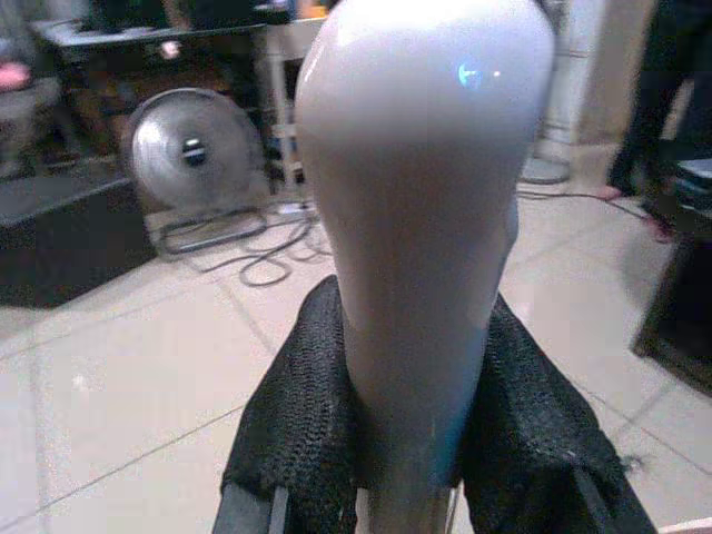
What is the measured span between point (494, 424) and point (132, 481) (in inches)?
38.68

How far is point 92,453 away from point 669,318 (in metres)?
1.247

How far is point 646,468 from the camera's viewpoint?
844 mm

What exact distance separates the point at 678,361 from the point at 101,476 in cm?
121.2

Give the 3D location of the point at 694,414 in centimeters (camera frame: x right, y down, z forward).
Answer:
(68.7, 30.1, 92.6)

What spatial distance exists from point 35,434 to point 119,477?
0.770 ft

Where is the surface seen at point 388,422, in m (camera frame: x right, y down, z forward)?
(0.004, 0.021, 0.062)

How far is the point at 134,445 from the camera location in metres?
0.907

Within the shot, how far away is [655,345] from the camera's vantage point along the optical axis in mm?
1026

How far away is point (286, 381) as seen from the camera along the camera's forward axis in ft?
0.204

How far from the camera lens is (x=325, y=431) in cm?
5.5

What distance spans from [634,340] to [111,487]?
3.790 feet

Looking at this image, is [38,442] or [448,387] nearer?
[448,387]

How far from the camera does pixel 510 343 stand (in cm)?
6.8

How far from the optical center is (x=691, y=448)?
2.858 feet

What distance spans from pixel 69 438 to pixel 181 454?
0.245m

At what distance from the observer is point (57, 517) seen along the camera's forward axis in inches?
31.62

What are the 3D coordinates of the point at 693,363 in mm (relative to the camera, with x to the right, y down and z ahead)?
(711, 204, 962)

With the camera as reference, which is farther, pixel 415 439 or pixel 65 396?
pixel 65 396

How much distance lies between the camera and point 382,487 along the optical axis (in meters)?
0.070
